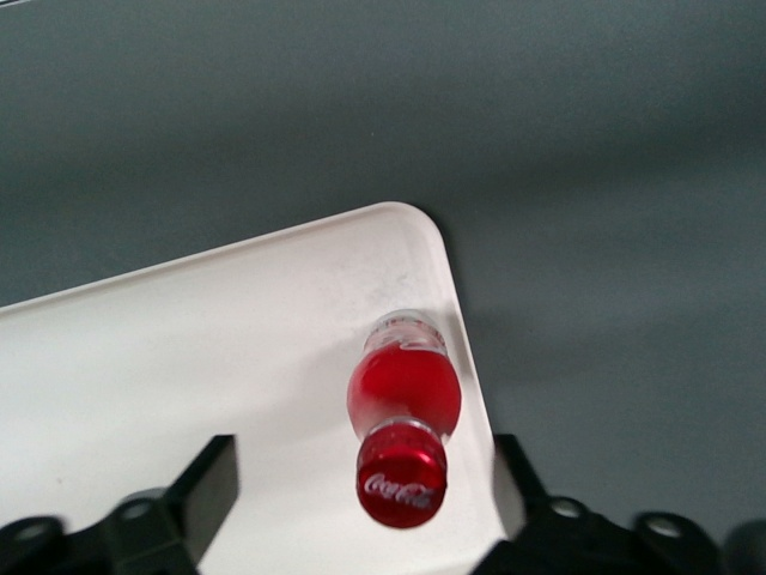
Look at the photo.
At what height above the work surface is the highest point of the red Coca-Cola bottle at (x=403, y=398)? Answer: 179 mm
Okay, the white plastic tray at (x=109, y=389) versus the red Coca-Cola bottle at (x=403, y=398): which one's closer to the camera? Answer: the red Coca-Cola bottle
